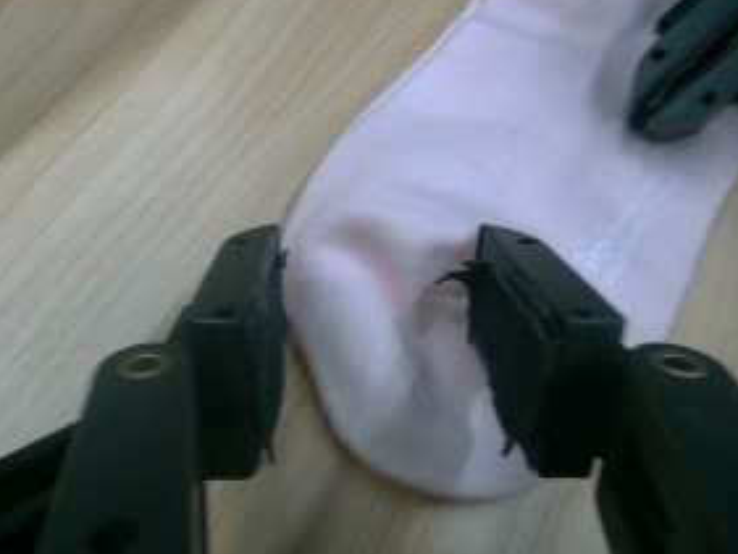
### How far into the scene is point x=558, y=455, counting from the camera?
[a] 12.4cm
[b] 7.7cm
[c] 20.1cm
[d] 4.8cm
b

### Depth comparison between point x=663, y=171 and point x=151, y=182: which is farther?
[a] point x=663, y=171
[b] point x=151, y=182
a

### Is point x=116, y=119 nearer than 30cm to the camera or not?
[a] Yes
[b] No
a

### Is point x=568, y=550 located more distant from the camera compared to point x=678, y=59?
[a] No
[b] Yes
a

### Please report the distance between the lens and point x=502, y=187.
[a] 12.4cm
[b] 7.8cm
a

